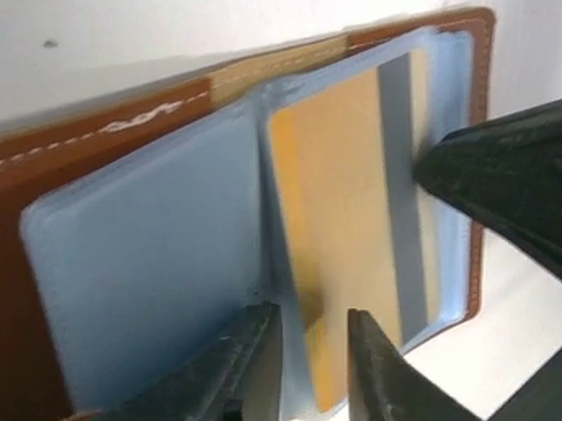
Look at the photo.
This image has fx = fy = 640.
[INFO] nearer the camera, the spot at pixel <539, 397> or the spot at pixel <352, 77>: The spot at pixel <352, 77>
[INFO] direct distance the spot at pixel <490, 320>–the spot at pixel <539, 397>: 10.3 cm
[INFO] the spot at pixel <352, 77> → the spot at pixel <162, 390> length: 8.7 cm
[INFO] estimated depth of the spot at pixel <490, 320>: 25.5 cm
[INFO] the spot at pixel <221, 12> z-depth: 12.8 cm
